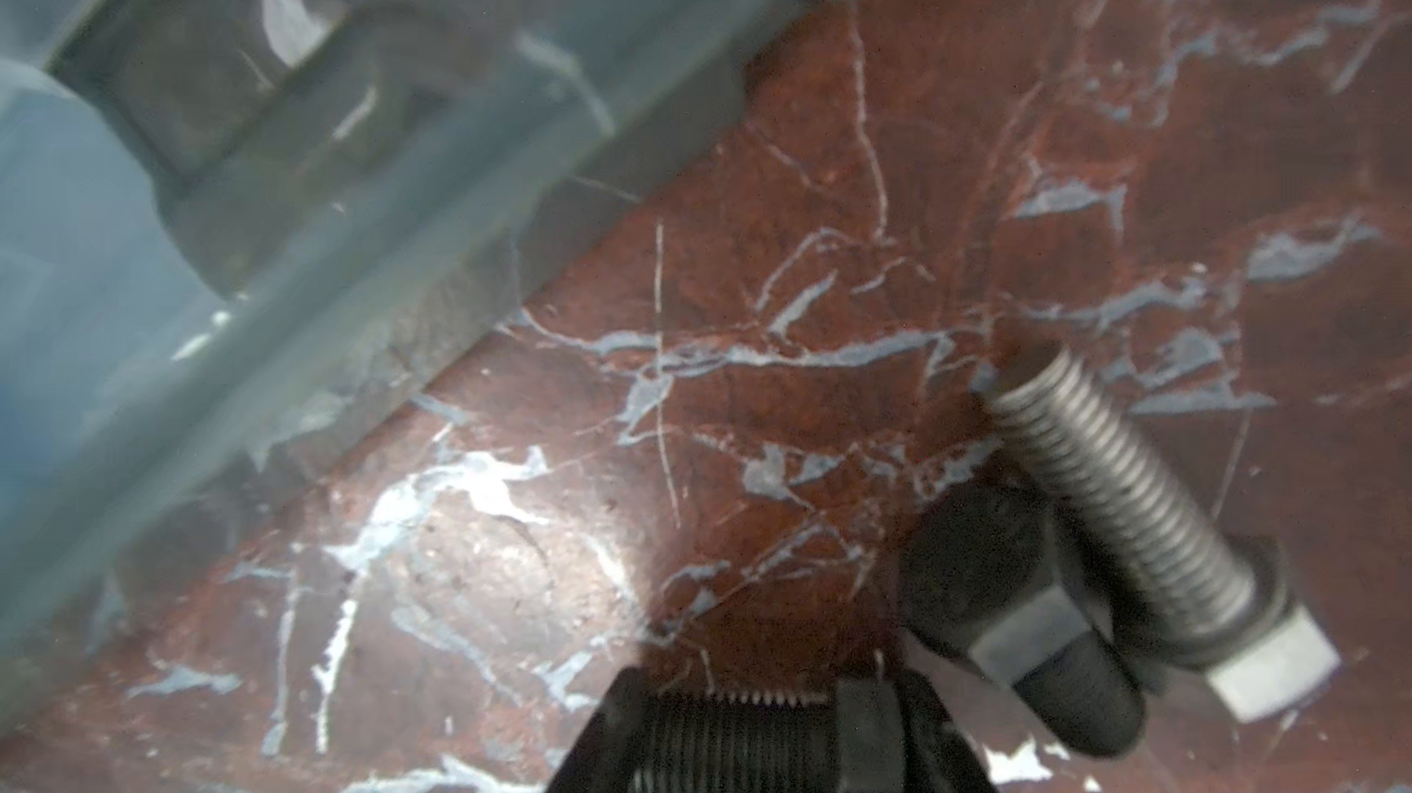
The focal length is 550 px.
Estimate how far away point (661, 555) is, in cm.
9.5
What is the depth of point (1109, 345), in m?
0.085
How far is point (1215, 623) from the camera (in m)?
0.074
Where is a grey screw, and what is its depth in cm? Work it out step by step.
Location: (1079, 447)
Opposite edges: (1086, 527), (1164, 464)
Size in the image = √((1164 − 1086)² + (527 − 464)²) = 100 px
Actual size ≈ 1.3 cm
Depth = focal length × actual size / size in the image = 550 × 1.3 / 100 = 7.2 cm
